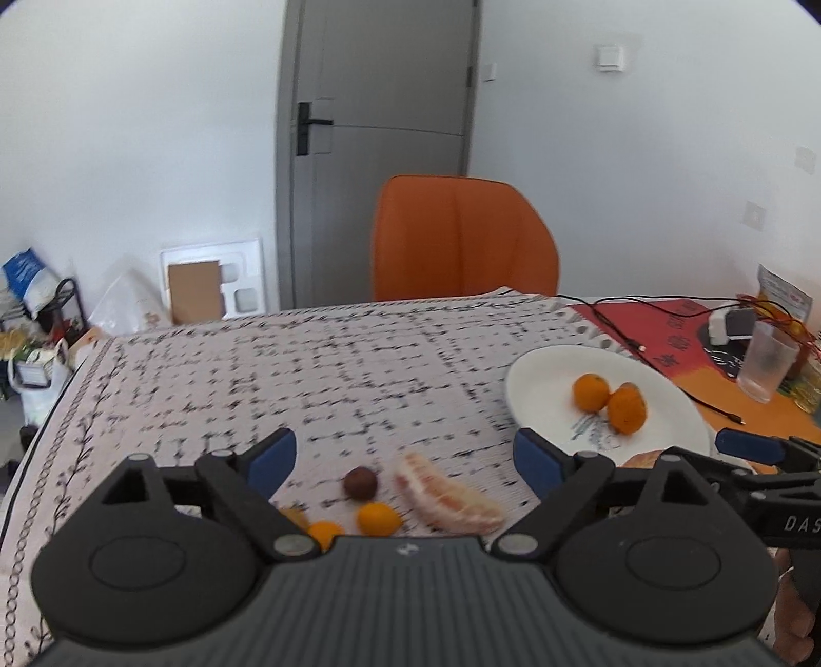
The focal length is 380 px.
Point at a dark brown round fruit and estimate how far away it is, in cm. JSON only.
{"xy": [360, 483], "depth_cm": 24.0}
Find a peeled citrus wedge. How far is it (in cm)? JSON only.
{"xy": [448, 493], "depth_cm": 23.7}
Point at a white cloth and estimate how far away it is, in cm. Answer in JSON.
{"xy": [308, 370], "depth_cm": 37.0}
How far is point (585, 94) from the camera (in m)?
0.931
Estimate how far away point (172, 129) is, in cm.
115.4
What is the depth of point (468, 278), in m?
0.859
